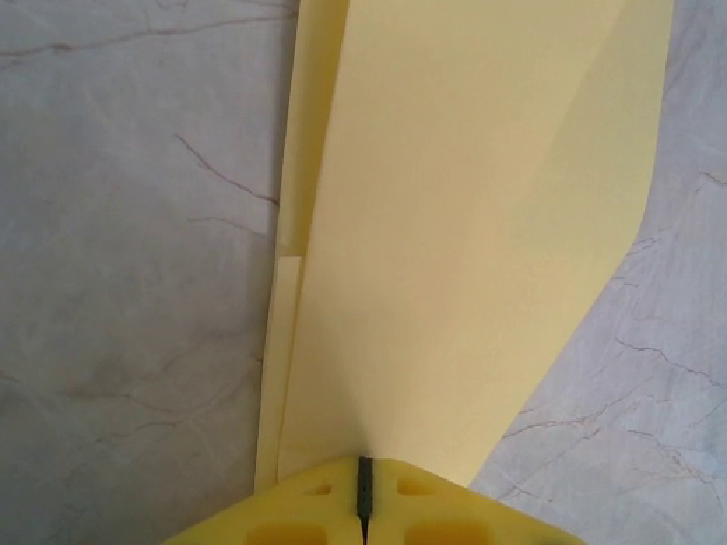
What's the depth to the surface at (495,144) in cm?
Approximately 9.7 centimeters
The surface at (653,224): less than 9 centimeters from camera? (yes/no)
No
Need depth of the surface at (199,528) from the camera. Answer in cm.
Approximately 6.6 centimeters
